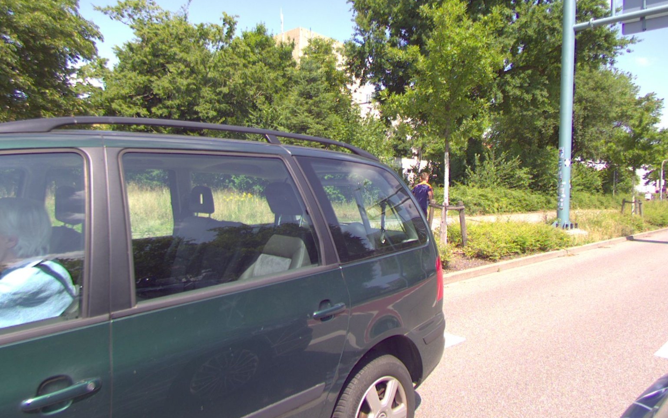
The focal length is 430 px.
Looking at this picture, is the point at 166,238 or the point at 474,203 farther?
the point at 474,203

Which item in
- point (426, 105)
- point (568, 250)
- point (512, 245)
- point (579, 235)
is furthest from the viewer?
point (579, 235)

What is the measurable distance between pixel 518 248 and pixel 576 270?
133 centimetres

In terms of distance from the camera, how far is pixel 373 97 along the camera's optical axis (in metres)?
9.18

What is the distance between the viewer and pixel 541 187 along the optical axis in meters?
26.6

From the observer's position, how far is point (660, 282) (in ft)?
25.2

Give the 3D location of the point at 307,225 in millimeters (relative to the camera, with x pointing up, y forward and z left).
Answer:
(-132, 3705, 239)

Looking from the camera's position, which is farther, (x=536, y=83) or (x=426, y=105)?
(x=536, y=83)

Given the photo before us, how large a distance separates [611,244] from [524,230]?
163 inches

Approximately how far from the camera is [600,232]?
1361 centimetres

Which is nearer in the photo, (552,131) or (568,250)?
(568,250)

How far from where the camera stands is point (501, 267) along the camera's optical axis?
8.59m

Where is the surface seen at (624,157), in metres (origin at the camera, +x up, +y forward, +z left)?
(2.03, 18.55, -11.76)

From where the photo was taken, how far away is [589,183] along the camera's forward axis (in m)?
33.2

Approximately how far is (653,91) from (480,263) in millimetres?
37272

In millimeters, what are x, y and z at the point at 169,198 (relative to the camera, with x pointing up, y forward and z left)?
(39, 1594, 628)

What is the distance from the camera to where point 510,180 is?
24.9 m

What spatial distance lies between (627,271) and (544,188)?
21.2 metres

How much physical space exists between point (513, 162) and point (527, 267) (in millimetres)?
17442

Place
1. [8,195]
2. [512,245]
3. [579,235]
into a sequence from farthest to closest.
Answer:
1. [579,235]
2. [512,245]
3. [8,195]

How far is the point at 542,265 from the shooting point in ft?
30.0

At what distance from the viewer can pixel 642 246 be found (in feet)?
41.3

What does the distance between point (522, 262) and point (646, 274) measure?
6.51ft
